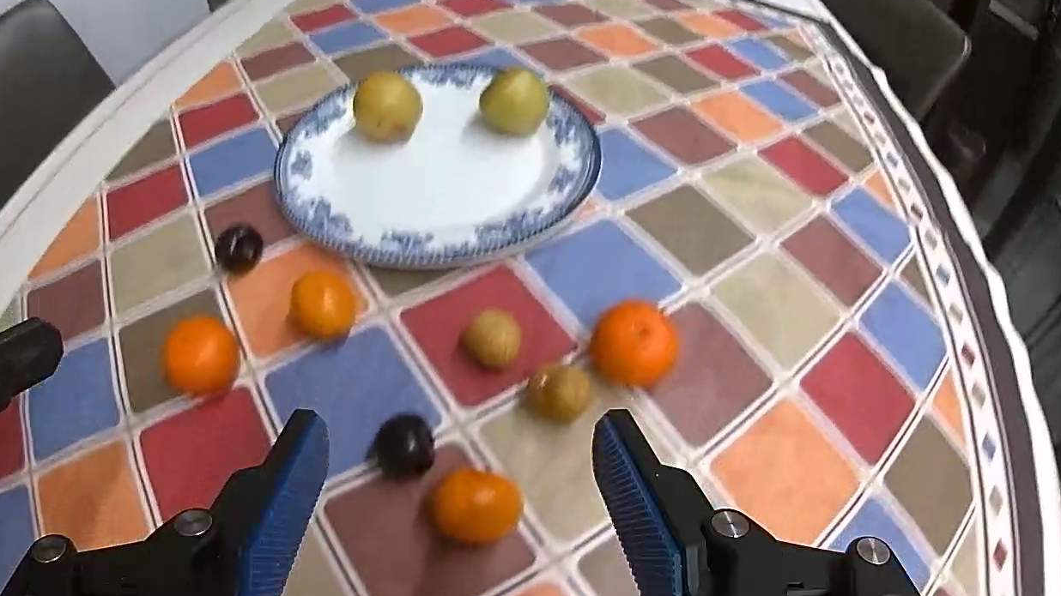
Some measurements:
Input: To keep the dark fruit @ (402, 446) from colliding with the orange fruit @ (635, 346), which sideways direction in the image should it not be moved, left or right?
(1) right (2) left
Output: 1
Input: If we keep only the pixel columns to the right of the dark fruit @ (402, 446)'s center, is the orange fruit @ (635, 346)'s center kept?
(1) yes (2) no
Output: 1
